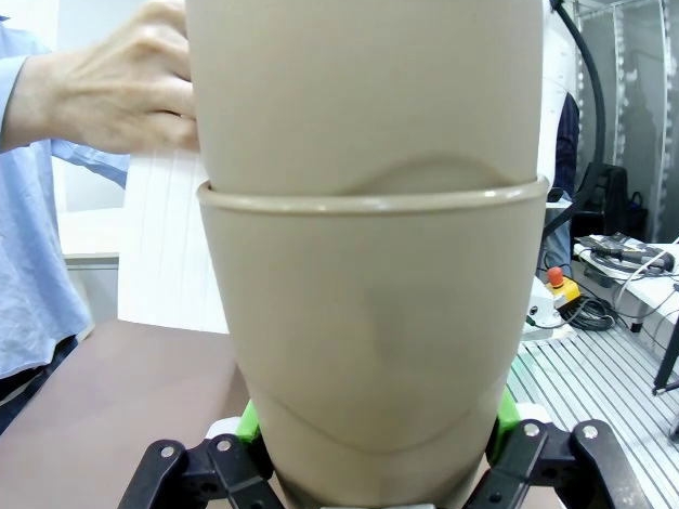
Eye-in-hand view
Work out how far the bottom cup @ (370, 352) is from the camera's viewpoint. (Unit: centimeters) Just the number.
7.2
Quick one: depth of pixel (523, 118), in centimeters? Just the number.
6.3
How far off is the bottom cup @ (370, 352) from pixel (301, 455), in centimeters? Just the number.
4.0
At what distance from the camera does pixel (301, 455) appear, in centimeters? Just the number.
9.0
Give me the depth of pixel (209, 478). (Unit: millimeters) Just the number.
90
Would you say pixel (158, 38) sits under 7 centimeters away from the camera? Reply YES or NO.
NO
